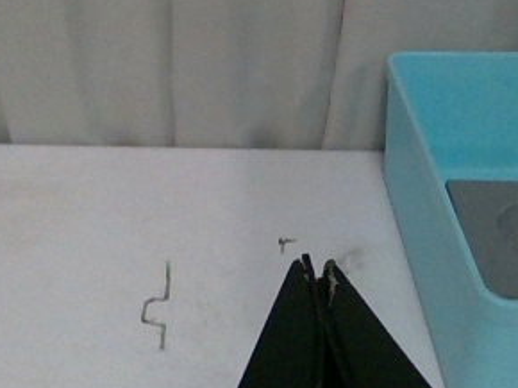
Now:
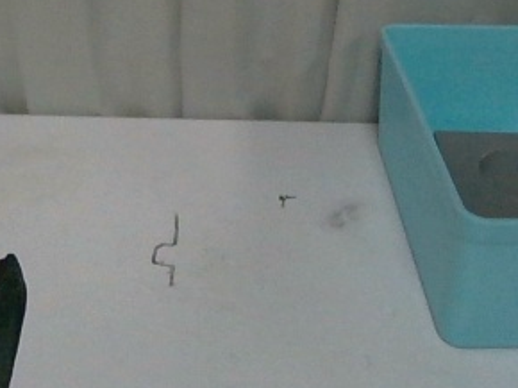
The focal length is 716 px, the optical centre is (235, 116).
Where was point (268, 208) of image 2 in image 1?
[267, 254]
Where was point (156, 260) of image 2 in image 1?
[146, 318]
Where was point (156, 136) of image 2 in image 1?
[146, 168]
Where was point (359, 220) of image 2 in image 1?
[365, 268]
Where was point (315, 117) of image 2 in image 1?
[316, 145]
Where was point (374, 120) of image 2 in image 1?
[379, 149]
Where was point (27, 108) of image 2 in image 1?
[10, 137]
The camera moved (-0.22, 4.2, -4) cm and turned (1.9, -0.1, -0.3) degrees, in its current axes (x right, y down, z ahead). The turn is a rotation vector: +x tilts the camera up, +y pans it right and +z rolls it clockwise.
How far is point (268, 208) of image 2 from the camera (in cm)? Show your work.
In image 1: (267, 254)
Lens distortion: small
With the camera's turn undone = (267, 254) rotated by (-1.9, 0.1, 0.3) degrees = (268, 279)
Parallax in y = 279 − 208 = 71 px
Pixels from centre = 279 − 116 = 163 px
Depth = (focal length × move down − pixels from centre × move ahead) ÷ parallax = (716 × 4.2 − 163 × (-4)) ÷ 71 = (3007.2 − (-652)) ÷ 71 = 3659.2 ÷ 71 = 51.5 cm
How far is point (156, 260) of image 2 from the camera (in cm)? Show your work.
In image 1: (146, 318)
Lens distortion: small
With the camera's turn undone = (146, 318) rotated by (-1.9, 0.1, 0.3) degrees = (145, 343)
Parallax in y = 343 − 260 = 83 px
Pixels from centre = 343 − 116 = 227 px
Depth = (focal length × move down − pixels from centre × move ahead) ÷ parallax = (716 × 4.2 − 227 × (-4)) ÷ 83 = (3007.2 − (-908)) ÷ 83 = 3915.2 ÷ 83 = 47.2 cm
